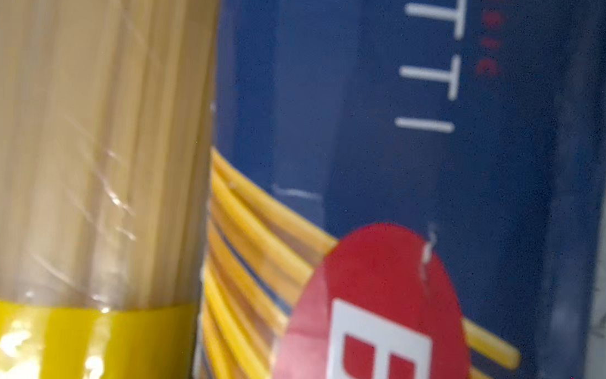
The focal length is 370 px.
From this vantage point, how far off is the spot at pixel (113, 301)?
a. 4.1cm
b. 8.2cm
b.
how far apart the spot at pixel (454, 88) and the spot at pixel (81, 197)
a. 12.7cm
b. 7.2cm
b.
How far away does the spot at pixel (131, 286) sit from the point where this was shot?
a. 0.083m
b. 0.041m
a.
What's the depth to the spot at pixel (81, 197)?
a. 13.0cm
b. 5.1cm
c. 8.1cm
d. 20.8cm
c.
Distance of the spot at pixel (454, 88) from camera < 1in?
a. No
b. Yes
a.
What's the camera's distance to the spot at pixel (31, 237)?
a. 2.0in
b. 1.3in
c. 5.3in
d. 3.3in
d.
